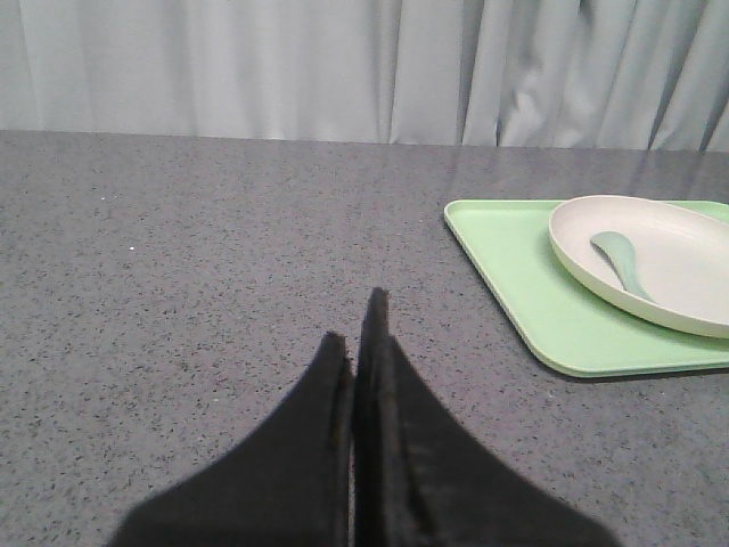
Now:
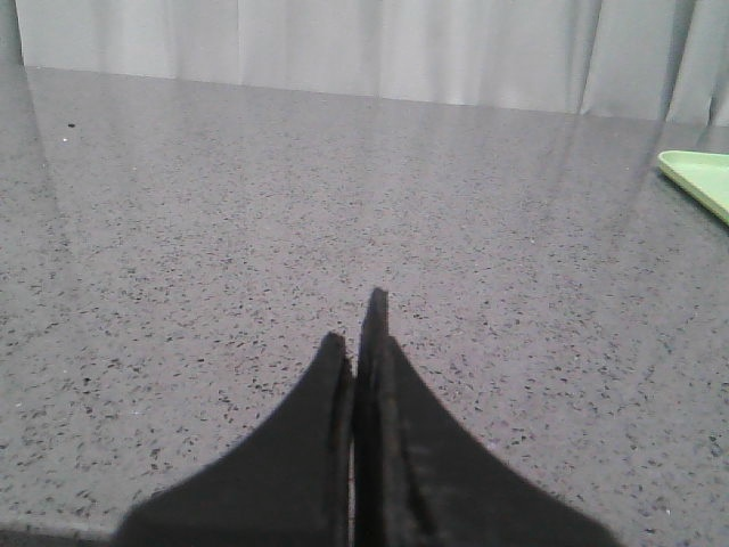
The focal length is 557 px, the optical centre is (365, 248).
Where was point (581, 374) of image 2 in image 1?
hidden
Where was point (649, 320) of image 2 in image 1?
hidden
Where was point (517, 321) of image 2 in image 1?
hidden
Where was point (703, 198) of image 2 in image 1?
[474, 258]
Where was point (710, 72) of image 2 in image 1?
[494, 99]
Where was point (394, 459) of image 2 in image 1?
on the gripper
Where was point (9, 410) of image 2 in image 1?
out of view
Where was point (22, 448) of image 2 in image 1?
out of view
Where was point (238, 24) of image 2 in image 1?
[29, 68]
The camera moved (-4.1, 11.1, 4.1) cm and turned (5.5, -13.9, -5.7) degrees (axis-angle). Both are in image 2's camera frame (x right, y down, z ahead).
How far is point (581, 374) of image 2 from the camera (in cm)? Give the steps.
In image 1: hidden, so can't triangulate
Depth ≈ 24.3 cm
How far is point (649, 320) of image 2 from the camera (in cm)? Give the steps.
In image 1: hidden, so can't triangulate
Depth ≈ 28.5 cm
